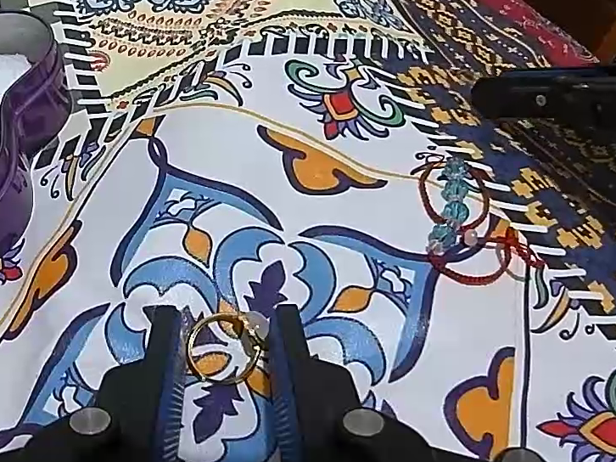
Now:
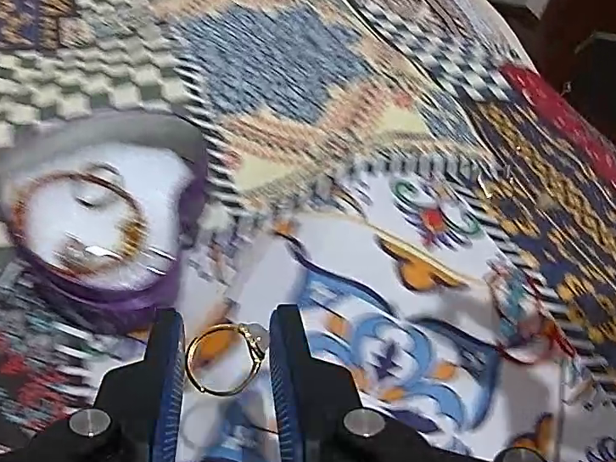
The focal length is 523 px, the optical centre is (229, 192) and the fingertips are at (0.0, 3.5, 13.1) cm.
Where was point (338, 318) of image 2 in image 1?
[202, 235]
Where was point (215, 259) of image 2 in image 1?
[68, 173]
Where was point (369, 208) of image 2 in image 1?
[251, 92]
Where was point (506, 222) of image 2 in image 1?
[438, 110]
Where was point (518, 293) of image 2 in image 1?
[459, 188]
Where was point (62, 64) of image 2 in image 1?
out of view
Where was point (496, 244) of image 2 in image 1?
[425, 134]
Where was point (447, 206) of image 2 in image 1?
[359, 89]
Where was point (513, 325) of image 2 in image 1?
[453, 230]
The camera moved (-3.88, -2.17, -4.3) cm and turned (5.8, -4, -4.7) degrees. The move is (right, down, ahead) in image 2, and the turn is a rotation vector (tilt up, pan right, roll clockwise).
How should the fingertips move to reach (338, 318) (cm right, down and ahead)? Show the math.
In image 1: (202, 235)
Lens distortion: small
With the camera's turn undone = (202, 235) rotated by (-5.8, 4, 4.7) degrees = (233, 288)
Shift in x = 233 - 338 = -105 px
Pixels from centre = 233 - 229 = 4 px
Depth = (focal length * move right - pixels from centre * move ahead) / shift = (523 * (-3.88) - 4 * (-4.3)) / (-105) = (-2029.24 - (-17.2)) / (-105) = -2012.04 / (-105) = 19.2 cm
Right of the camera: about 4.2 cm
Down from the camera: about 4.8 cm
From the fingertips = (right, down, depth) - fingertips = (4.2, 4.8, 19.2) - (0.0, 3.5, 13.1) = (4.2, 1.3, 6.1) cm
Between the fingers? no
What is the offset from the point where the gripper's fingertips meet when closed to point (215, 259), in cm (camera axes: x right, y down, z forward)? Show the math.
In image 1: (68, 173)
Lens distortion: small
With the camera's turn undone = (68, 173) rotated by (-5.8, 4, 4.7) degrees = (107, 214)
Shift in x = 107 - 215 = -108 px
Pixels from centre = 107 - 229 = -122 px
Depth = (focal length * move right - pixels from centre * move ahead) / shift = (523 * (-3.88) - (-122) * (-4.3)) / (-108) = (-2029.24 - 524.6) / (-108) = -2553.84 / (-108) = 23.6 cm
Right of the camera = (x - centre x) * depth / focal length = (215 - 229) * 23.6 / 523 = -0.6 cm
Down from the camera = (y - centre y) * depth / focal length = (259 - 192) * 23.6 / 523 = 3.0 cm
From the fingertips = (right, down, depth) - fingertips = (-0.6, 3.0, 23.6) - (0.0, 3.5, 13.1) = (-0.6, -0.5, 10.5) cm
Between the fingers? no
